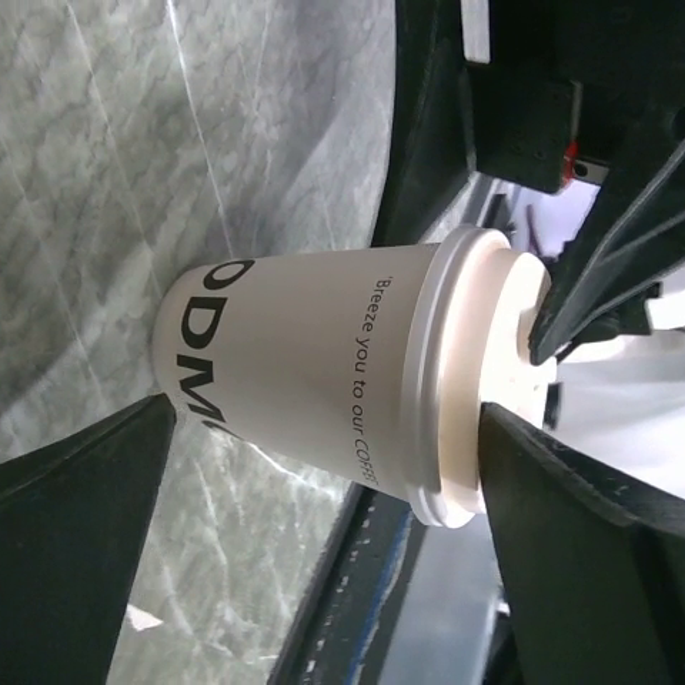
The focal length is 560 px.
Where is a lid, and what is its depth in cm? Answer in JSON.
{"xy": [458, 386], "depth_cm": 13.8}
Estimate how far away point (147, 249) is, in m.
0.19
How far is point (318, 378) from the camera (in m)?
0.15
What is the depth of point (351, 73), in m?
0.29
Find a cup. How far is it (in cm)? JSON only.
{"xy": [316, 357], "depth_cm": 15.4}
